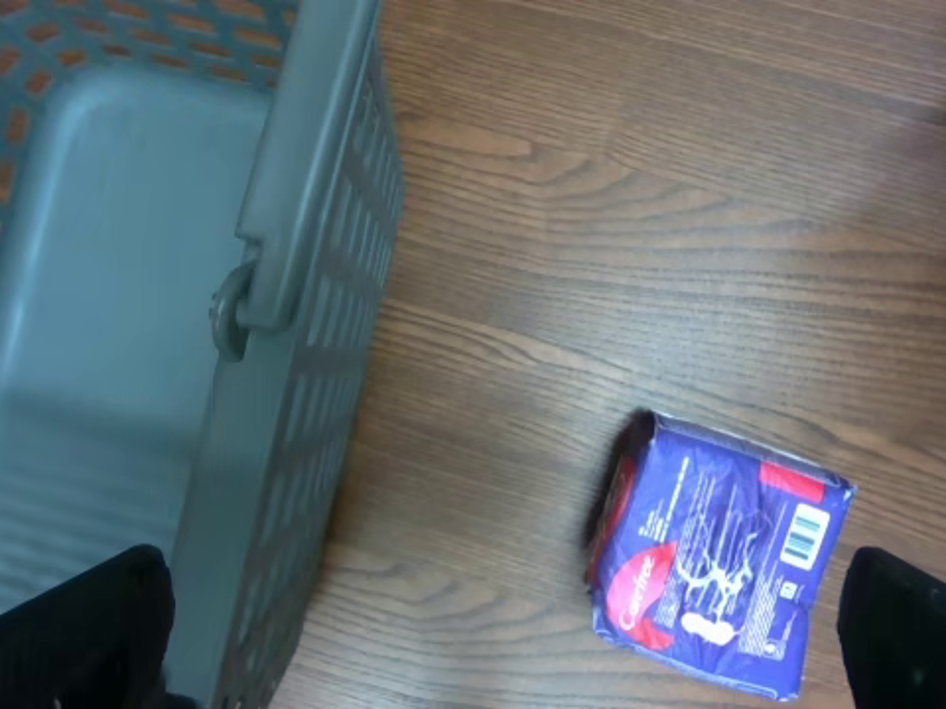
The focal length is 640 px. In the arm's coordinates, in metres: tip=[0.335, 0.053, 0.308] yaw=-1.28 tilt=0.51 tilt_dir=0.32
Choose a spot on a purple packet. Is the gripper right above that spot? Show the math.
Purple packet: pixel (722, 515)
Spot straight below the gripper: (499, 434)
Offset right in the image ≈ 0.121 m
Offset up in the image ≈ -0.038 m
Image right, in the arm's axes = (cos(yaw), sin(yaw)) = (cos(-1.28), sin(-1.28)) = (0.287, -0.958)
Image up, in the arm's axes = (-sin(yaw), cos(yaw)) = (0.958, 0.287)
Move = offset right × image right + offset up × image up = 0.121 × (0.287, -0.958) + (-0.038) × (0.958, 0.287) = (-0.002, -0.127) m
Goal = tip + move = (0.335, 0.053) + (-0.002, -0.127) = (0.333, -0.074) m
Length of the move = √((-0.002)² + (-0.127)²) = 0.127 m
Lined up (within 0.02 m)? 0.127 ≥ 0.02, so no
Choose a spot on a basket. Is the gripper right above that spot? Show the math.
Basket: pixel (105, 134)
Spot straight below the gripper: (499, 434)
Offset right in the image ≈ -0.262 m
Offset up in the image ≈ 0.193 m
Image right, in the arm's axes = (cos(yaw), sin(yaw)) = (cos(-1.28), sin(-1.28)) = (0.287, -0.958)
Image up, in the arm's axes = (-sin(yaw), cos(yaw)) = (0.958, 0.287)
Move = offset right × image right + offset up × image up = -0.262 × (0.287, -0.958) + 0.193 × (0.958, 0.287) = (0.110, 0.306) m
Goal = tip + move = (0.335, 0.053) + (0.110, 0.306) = (0.445, 0.359) m
Length of the move = √(0.110² + 0.306²) = 0.325 m
Lined up (within 0.02 m)? 0.325 ≥ 0.02, so no
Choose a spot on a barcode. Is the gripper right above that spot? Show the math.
Barcode: pixel (810, 522)
Spot straight below the gripper: (499, 434)
Offset right in the image ≈ 0.170 m
Offset up in the image ≈ -0.042 m
Image right, in the arm's axes = (cos(yaw), sin(yaw)) = (cos(-1.28), sin(-1.28)) = (0.287, -0.958)
Image up, in the arm's axes = (-sin(yaw), cos(yaw)) = (0.958, 0.287)
Move = offset right × image right + offset up × image up = 0.170 × (0.287, -0.958) + (-0.042) × (0.958, 0.287) = (0.009, -0.175) m
Goal = tip + move = (0.335, 0.053) + (0.009, -0.175) = (0.344, -0.122) m
Length of the move = √(0.009² + (-0.175)²) = 0.175 m
Lined up (within 0.02 m)? 0.175 ≥ 0.02, so no
